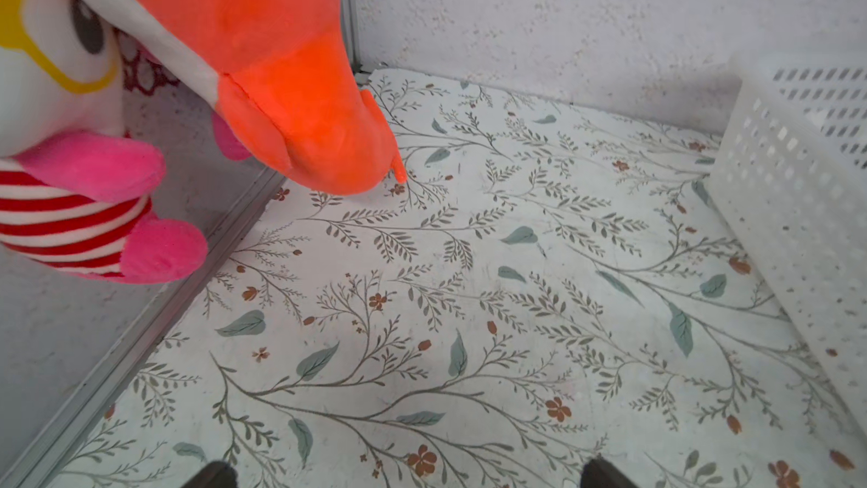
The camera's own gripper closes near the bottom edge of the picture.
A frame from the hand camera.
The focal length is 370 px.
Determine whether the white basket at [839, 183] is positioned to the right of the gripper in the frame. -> yes
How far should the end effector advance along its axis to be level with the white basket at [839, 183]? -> 5.5 inches
